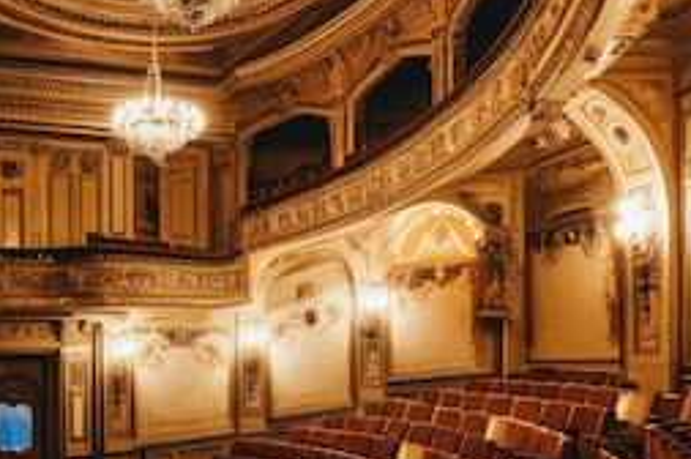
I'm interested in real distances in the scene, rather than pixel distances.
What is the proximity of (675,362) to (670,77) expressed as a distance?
2003 mm

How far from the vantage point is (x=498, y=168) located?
24.6 feet

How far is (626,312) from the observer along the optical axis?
601 centimetres

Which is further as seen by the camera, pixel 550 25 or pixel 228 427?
pixel 228 427

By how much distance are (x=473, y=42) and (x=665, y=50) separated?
2015 mm

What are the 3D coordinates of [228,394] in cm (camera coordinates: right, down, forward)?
(-106, 149, 677)

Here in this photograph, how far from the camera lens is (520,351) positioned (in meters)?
7.52

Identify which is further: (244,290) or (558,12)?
(244,290)

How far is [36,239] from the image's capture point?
6.27 metres

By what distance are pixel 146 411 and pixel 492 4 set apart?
15.1ft

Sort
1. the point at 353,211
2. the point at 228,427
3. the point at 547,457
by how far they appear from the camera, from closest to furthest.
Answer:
the point at 547,457, the point at 353,211, the point at 228,427

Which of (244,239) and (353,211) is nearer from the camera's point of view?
(353,211)

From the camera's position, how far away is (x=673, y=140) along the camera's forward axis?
5977 mm

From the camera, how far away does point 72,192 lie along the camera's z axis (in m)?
6.47

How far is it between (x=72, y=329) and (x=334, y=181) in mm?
2344

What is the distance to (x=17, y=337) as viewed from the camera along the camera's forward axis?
5.56 metres

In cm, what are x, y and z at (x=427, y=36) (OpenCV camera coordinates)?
(54, -134, 582)

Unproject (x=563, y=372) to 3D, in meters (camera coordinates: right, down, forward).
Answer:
(1.81, 1.25, 6.85)

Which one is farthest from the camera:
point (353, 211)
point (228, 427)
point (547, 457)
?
point (228, 427)

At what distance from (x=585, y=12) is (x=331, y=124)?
11.9 feet

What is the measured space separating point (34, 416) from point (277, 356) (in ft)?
7.51

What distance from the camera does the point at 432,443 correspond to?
445 cm

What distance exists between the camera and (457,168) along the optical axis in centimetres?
473
